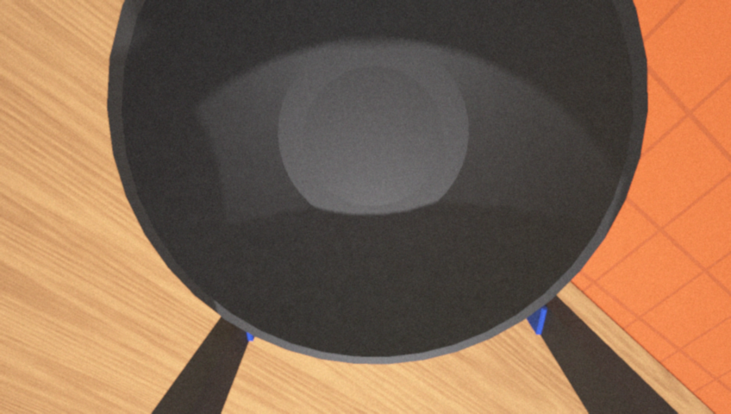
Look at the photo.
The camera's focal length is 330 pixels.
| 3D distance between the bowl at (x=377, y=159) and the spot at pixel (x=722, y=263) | 0.148 meters |
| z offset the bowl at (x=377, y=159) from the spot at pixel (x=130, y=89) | 0.042 meters |
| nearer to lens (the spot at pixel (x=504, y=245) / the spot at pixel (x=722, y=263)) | The spot at pixel (x=504, y=245) |
